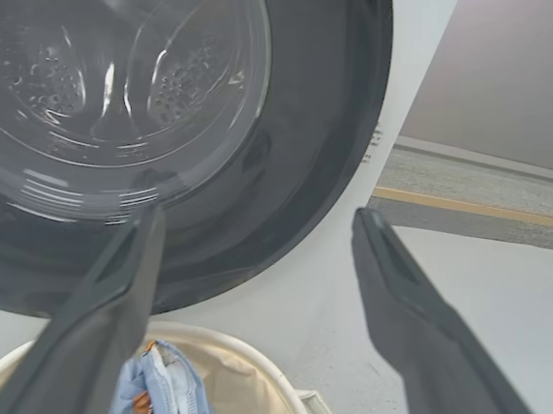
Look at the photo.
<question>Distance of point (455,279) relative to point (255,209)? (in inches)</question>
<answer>33.5</answer>
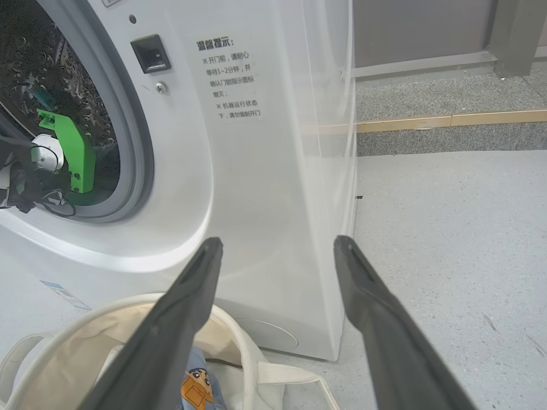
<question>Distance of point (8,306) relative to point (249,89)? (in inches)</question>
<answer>37.8</answer>
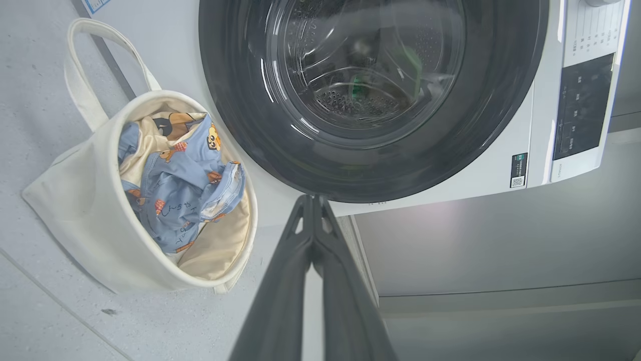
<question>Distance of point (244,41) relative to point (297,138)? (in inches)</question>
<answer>6.9</answer>
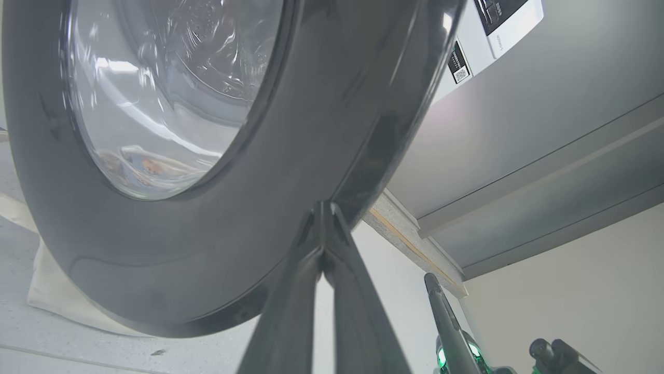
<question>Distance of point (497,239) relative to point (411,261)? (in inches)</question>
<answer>34.8</answer>
